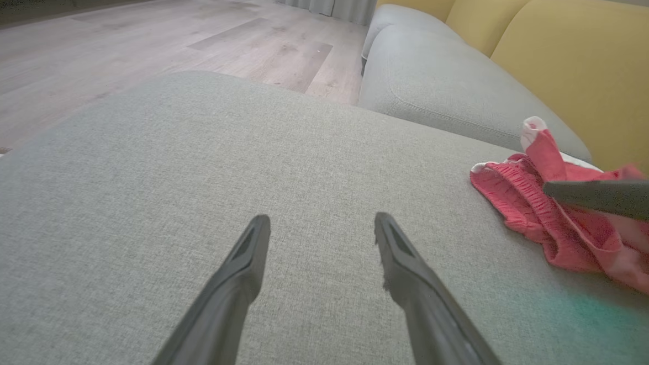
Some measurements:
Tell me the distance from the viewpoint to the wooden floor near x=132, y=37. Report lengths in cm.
Roughly 150.8 cm.
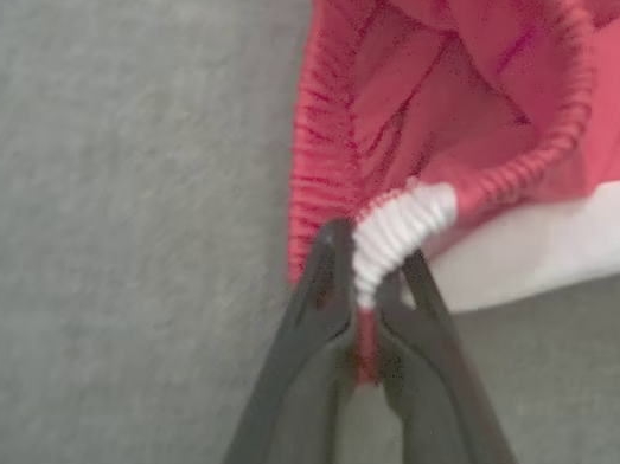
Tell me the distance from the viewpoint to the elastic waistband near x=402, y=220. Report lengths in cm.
Roughly 9.3 cm.
